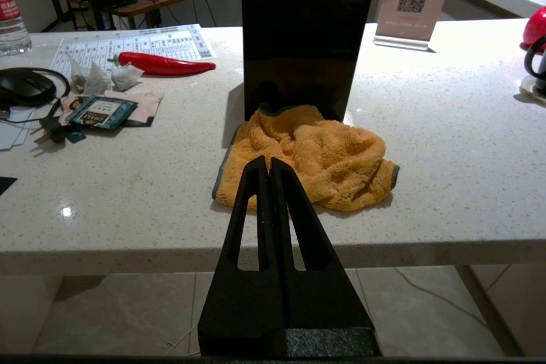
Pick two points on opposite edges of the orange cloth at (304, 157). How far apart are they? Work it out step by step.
Physical size ≈ 17.2 cm
Edge pixels: (228, 154), (390, 161)
Size in the image = √((390 − 228)² + (161 − 154)²) = 162 px
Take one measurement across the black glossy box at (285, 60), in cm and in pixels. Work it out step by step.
Physical size ≈ 13.2 cm
Edge pixels: (244, 60), (356, 60)
Size in the image = 356 − 244 = 112 px
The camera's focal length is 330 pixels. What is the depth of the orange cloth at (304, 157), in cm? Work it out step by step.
Depth = focal length × physical size ÷ size in the image = 330 × 17.2 ÷ 162 = 35.0 cm
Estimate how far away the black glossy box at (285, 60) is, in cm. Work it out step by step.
Depth = focal length × physical size ÷ size in the image = 330 × 13.2 ÷ 112 = 38.9 cm
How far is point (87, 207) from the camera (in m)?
0.328
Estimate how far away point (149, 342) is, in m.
1.028
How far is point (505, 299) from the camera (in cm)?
100.2
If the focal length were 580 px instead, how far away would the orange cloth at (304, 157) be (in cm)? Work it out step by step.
Depth = focal length × physical size ÷ size in the image = 580 × 17.2 ÷ 162 = 61.6 cm
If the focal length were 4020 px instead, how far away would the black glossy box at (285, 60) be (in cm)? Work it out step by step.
Depth = focal length × physical size ÷ size in the image = 4020 × 13.2 ÷ 112 = 473.8 cm
